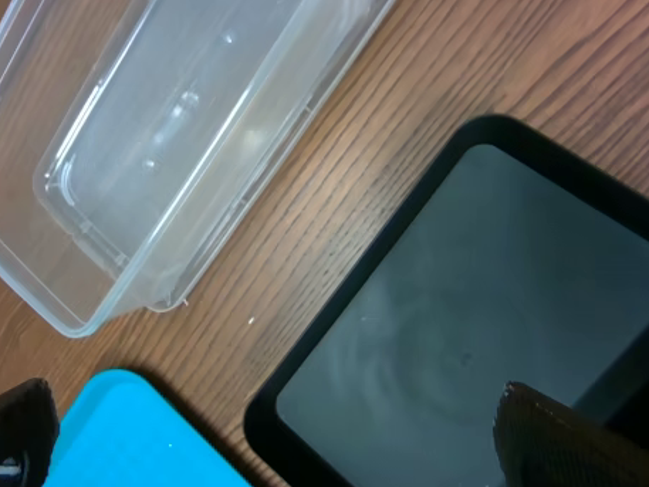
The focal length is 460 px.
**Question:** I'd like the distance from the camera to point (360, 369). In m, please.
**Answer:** It's about 0.33 m away.

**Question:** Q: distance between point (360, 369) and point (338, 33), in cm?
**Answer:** Estimated: 24 cm.

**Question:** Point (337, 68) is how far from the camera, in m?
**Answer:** Looks like 0.33 m.

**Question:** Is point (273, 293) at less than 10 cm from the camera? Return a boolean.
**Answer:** false

